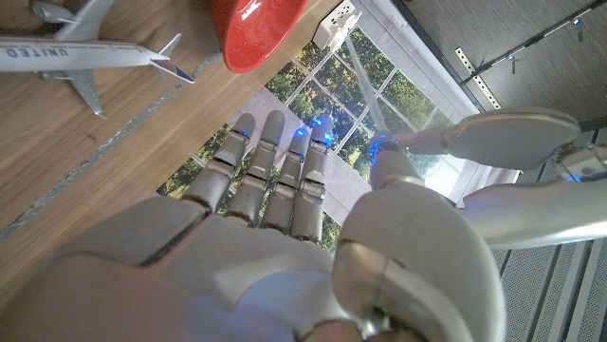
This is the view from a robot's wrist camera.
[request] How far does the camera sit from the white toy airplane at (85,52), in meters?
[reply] Estimated at 0.152 m.
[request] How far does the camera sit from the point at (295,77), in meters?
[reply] Estimated at 0.639 m.
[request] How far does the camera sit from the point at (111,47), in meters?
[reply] Estimated at 0.167 m.
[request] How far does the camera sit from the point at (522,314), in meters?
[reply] Estimated at 1.065 m.
